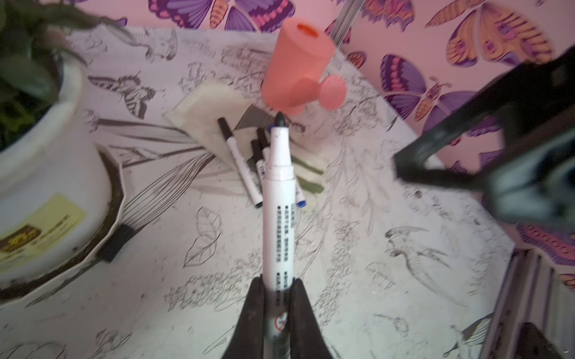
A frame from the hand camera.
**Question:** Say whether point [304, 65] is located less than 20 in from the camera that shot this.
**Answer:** yes

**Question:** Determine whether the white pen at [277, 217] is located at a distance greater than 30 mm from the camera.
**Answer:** yes

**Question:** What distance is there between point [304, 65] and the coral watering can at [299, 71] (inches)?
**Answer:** About 0.5 in apart.

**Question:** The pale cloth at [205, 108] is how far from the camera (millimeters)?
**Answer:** 314 mm from the camera.

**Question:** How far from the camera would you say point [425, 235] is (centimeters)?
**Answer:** About 36.2 cm from the camera.

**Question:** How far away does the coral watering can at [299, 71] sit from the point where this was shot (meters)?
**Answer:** The camera is 0.321 m from the coral watering can at [299, 71].

